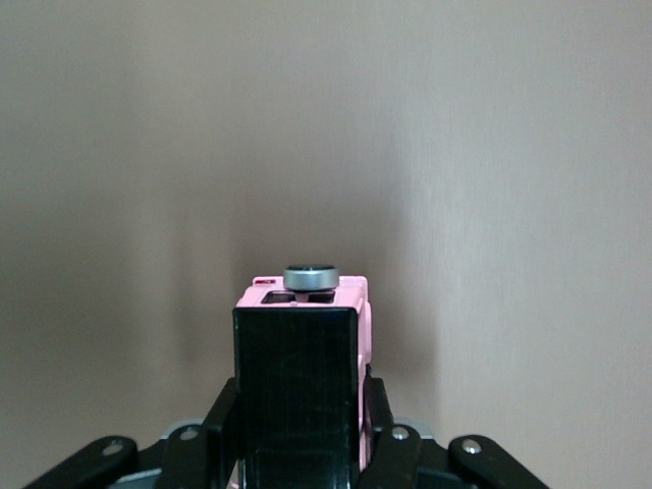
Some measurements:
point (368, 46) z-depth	17.0 centimetres
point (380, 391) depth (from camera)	14.5 centimetres
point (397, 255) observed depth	17.3 centimetres
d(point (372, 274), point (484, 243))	5.0 centimetres
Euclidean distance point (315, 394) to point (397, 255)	7.3 centimetres
